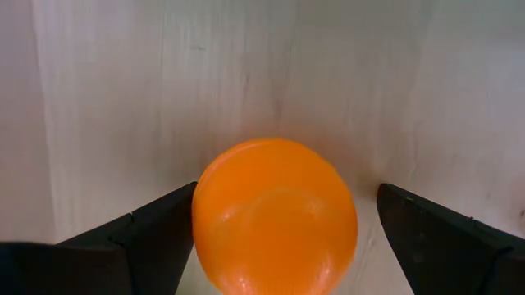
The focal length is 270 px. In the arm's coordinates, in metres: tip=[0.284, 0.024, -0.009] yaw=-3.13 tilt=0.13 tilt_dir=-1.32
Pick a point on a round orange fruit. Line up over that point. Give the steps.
Round orange fruit: pixel (275, 216)
Where the gripper would land: (289, 196)
Gap right in the picture ≈ -0.006 m
Gap up in the picture ≈ 0.007 m (measured in the arm's xy plane; from this camera angle, the point appears below the landing spot)
Picture right, in the arm's axes = (cos(yaw), sin(yaw)) = (cos(-3.13), sin(-3.13)) = (-1.000, -0.012)
Picture up, in the arm's axes = (-sin(yaw), cos(yaw)) = (0.012, -1.000)
Move = gap right × picture right + gap up × picture up = -0.006 × (-1.000, -0.012) + 0.007 × (0.012, -1.000) = (0.006, -0.007) m
Goal = tip + move = (0.284, 0.024) + (0.006, -0.007) = (0.290, 0.017) m
Distance to move = √(0.006² + (-0.007)²) = 0.009 m
Lined up before moving (within 0.02 m)? 0.009 < 0.02, so yes
